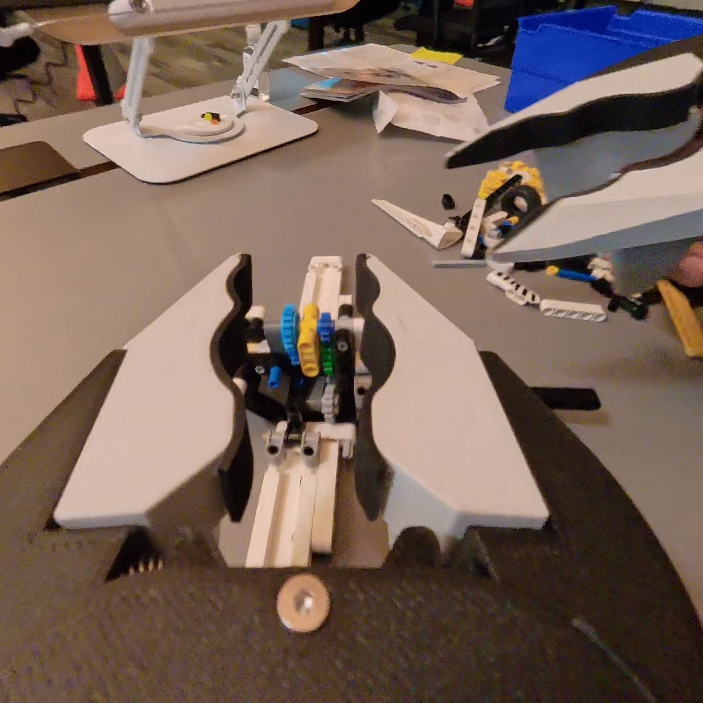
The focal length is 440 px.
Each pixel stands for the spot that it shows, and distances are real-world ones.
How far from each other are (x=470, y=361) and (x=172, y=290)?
241 millimetres

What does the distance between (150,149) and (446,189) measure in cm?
30.0

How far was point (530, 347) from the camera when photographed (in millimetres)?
278

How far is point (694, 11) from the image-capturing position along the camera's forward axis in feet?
15.358

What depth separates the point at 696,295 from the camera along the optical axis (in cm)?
31.5

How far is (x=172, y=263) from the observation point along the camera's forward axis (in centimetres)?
30.0

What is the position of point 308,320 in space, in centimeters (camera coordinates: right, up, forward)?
(-2.0, 1.6, 19.3)

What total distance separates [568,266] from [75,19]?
1.261 feet

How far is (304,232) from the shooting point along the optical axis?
0.341 m

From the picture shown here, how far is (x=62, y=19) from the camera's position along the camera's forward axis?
0.809 ft

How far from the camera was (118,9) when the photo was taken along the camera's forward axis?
0.260 m

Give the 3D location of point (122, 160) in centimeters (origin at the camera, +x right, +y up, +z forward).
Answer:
(-22.7, 19.2, 39.3)

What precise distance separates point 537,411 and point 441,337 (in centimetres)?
2.5

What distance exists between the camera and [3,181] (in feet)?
1.168

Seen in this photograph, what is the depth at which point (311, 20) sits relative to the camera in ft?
7.073

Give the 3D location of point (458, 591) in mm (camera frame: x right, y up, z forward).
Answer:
(12, -27, 56)
